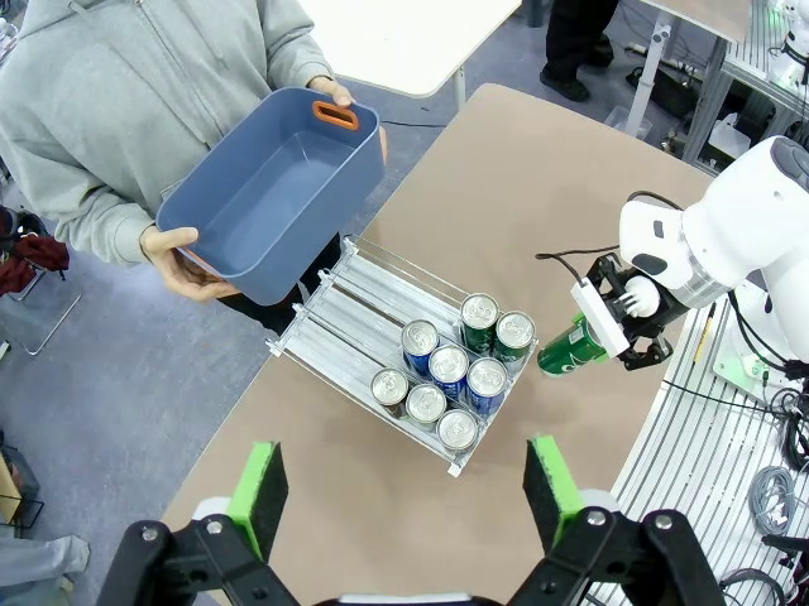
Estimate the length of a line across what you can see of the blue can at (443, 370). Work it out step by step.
True size ~ 4.7 cm
Endpoints: (429, 369), (465, 374)
Apparent size = sqrt((465 - 429)**2 + (374 - 369)**2) = 36 px
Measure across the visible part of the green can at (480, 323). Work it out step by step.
True size ~ 4.3 cm
Endpoints: (461, 321), (494, 326)
Apparent size = sqrt((494 - 461)**2 + (326 - 321)**2) = 33 px
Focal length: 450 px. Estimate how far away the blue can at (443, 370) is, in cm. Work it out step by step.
Distance from the camera = focal length * true size / apparent size = 450 * 4.7 / 36 = 58.8 cm
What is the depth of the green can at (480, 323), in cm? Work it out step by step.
Distance from the camera = focal length * true size / apparent size = 450 * 4.3 / 33 = 58.6 cm
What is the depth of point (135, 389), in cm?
175.0
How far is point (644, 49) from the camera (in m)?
2.21
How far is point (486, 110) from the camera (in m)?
0.94
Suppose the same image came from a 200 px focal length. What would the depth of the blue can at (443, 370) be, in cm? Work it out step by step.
Distance from the camera = focal length * true size / apparent size = 200 * 4.7 / 36 = 26.1 cm
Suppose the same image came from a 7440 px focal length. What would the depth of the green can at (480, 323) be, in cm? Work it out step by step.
Distance from the camera = focal length * true size / apparent size = 7440 * 4.3 / 33 = 969.5 cm
